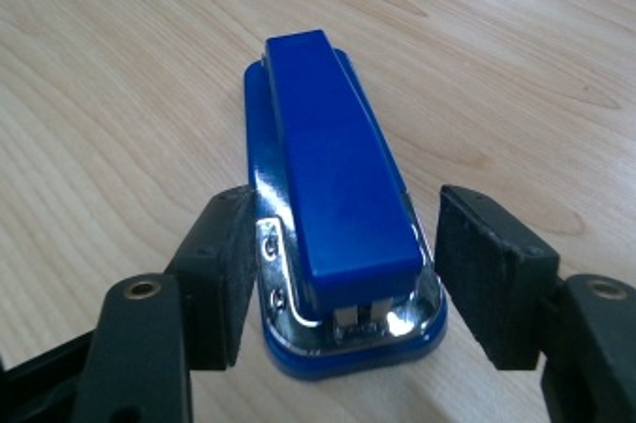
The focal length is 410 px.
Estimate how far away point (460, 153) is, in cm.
16.4
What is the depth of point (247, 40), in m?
0.21
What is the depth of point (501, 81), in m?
0.18
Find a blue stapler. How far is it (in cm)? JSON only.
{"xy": [350, 290], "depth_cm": 10.0}
